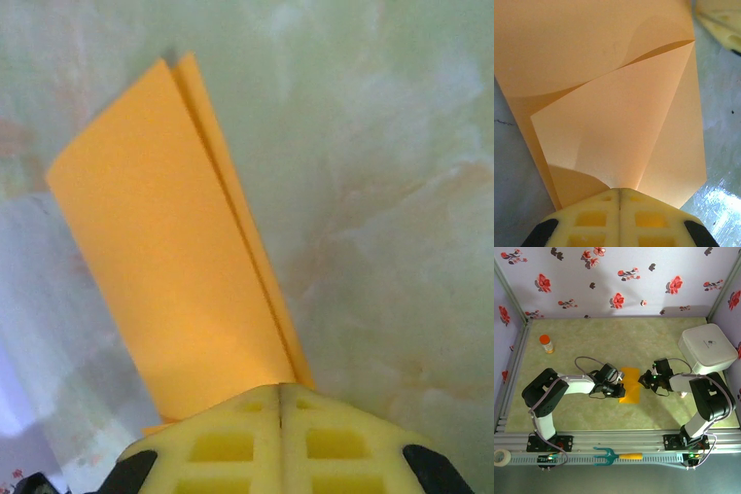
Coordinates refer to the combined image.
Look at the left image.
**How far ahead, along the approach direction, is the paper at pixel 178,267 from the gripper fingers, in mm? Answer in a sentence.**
The paper at pixel 178,267 lies ahead of the gripper tips, along the gripper axis, by 38 mm.

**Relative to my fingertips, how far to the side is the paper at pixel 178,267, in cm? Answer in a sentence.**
Compared with the fingertips, the paper at pixel 178,267 sits off to the side by 3.0 cm to the left.

